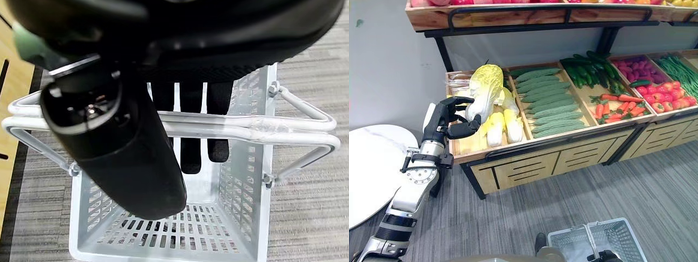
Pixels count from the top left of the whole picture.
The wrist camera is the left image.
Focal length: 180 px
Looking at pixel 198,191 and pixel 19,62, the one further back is pixel 19,62.
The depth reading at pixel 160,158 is 7 centimeters.
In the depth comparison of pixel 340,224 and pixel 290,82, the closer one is pixel 340,224.
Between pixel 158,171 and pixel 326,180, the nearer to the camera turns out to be pixel 158,171.
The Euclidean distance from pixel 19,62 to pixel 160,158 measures 86 centimeters.
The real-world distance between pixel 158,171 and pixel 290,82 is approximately 83 centimeters.
